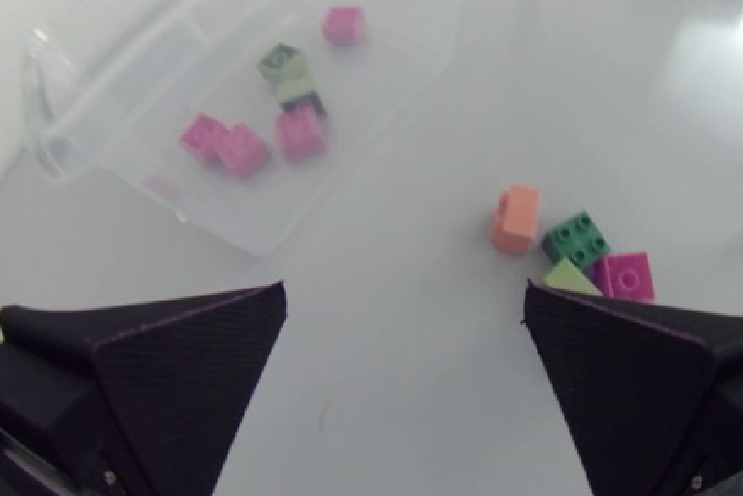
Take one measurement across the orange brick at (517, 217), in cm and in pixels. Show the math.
True size: about 3.9 cm
Edge pixels: (510, 251), (524, 186)
Size in the image = sqrt((524 - 510)^2 + (251 - 186)^2) = 66 px
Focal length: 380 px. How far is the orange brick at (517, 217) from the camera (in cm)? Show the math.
Distance from the camera = focal length * true size / size in the image = 380 * 3.9 / 66 = 22.5 cm
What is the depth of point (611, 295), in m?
0.193
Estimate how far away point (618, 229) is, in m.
0.231
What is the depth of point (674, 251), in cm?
21.8
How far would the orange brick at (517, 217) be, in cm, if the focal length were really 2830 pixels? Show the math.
Distance from the camera = focal length * true size / size in the image = 2830 * 3.9 / 66 = 167.2 cm
